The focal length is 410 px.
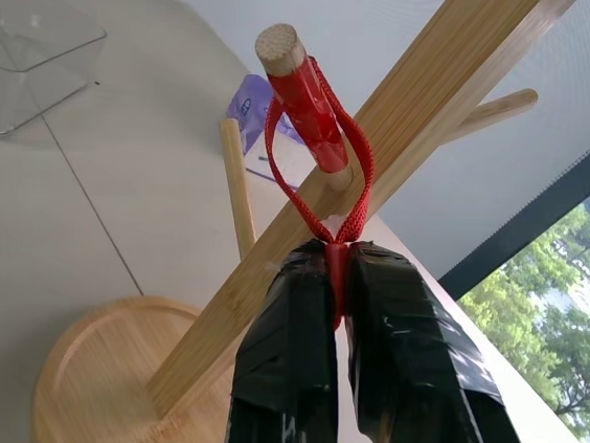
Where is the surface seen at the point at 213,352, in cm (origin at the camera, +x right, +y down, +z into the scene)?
(-3.6, 5.9, 18.3)

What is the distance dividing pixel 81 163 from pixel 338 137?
27.8cm

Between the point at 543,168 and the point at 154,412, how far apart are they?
70.2 centimetres

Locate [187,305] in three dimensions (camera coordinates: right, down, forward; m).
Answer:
(-0.069, 0.054, 0.263)

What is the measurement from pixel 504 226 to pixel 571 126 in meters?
0.195

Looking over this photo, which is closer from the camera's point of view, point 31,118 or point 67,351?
point 67,351

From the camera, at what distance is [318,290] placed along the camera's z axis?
7.2cm

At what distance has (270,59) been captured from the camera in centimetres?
8.1

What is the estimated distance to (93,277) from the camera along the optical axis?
10.05 inches

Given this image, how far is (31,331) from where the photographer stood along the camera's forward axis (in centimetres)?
21.0

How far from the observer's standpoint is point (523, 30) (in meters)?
0.110

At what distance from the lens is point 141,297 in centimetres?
24.8

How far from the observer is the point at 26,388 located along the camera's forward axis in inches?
7.54

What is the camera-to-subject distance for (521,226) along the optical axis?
0.731m

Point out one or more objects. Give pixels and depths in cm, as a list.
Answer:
- thin red loop-strap keychain (320, 142): 10.1 cm
- tall light-wood tree stand (412, 127): 12.4 cm

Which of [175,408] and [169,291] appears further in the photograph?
[169,291]

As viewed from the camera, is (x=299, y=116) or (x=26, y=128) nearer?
(x=299, y=116)

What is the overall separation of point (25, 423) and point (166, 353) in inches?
2.87
